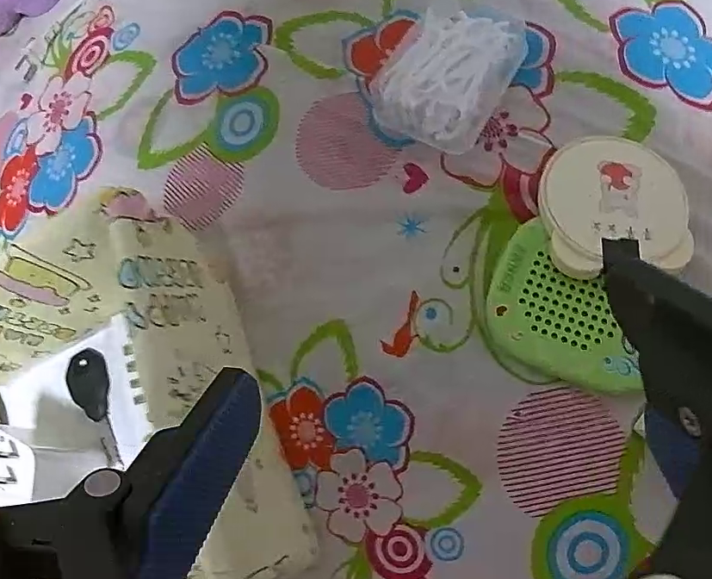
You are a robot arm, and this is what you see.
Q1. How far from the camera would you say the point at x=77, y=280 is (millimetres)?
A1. 217

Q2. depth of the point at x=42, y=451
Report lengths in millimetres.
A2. 216

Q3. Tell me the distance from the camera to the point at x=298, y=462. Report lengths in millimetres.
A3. 240

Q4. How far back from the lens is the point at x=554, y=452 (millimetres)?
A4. 213

